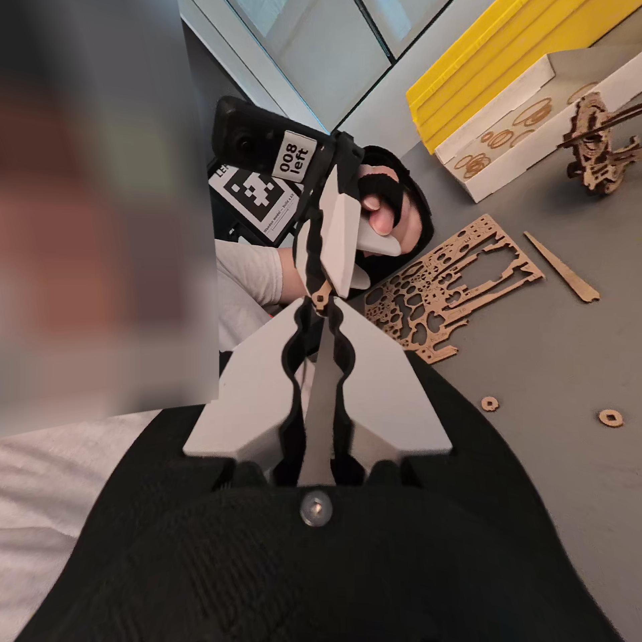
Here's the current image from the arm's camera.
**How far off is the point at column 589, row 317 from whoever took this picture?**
Somewhere near 18.1 cm.

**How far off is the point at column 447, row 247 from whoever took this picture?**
Somewhere near 32.9 cm.

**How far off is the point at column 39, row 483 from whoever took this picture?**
Somewhere near 21.2 cm.

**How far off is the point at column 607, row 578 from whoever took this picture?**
Somewhere near 11.8 cm.

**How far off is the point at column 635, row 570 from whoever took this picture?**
Somewhere near 11.4 cm.

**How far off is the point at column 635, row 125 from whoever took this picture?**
Somewhere near 24.3 cm.

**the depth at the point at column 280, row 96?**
The point at column 280, row 96 sits about 235.7 cm away.

